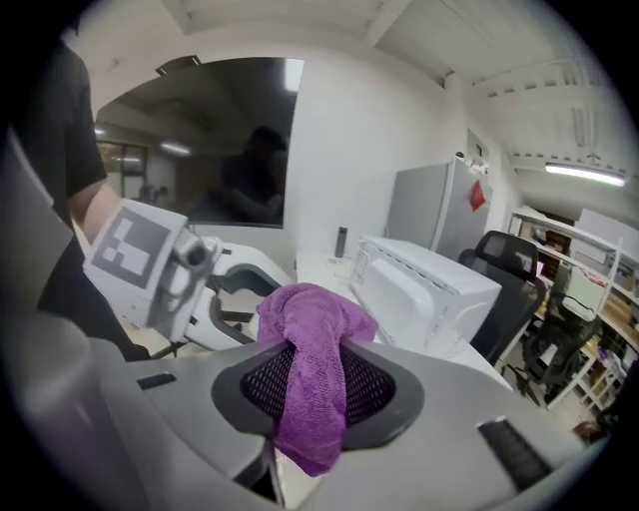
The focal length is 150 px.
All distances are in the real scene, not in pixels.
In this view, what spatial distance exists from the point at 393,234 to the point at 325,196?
23.37 inches

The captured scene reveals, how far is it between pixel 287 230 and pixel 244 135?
0.707m

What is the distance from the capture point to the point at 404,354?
70 millimetres

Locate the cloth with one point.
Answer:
[314,375]

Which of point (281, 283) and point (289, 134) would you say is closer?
point (281, 283)

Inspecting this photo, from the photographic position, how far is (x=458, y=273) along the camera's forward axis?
1.027 ft

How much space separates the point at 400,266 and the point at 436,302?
13.8 centimetres

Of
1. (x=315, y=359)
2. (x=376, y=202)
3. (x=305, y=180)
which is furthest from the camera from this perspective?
(x=376, y=202)

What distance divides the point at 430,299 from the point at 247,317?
1394 millimetres

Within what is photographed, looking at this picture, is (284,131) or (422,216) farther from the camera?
(422,216)

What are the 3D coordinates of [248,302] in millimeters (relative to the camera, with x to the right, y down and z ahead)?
(-634, 398, 1203)

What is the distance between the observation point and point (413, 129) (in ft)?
3.071

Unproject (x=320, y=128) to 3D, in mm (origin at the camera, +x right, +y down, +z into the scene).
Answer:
(-1, -912, 872)

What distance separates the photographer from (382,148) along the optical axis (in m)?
0.976

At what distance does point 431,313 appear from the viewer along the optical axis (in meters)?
0.264

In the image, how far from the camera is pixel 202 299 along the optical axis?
0.106 m

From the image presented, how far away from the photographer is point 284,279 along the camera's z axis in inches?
6.36

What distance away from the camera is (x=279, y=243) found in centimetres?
110.1
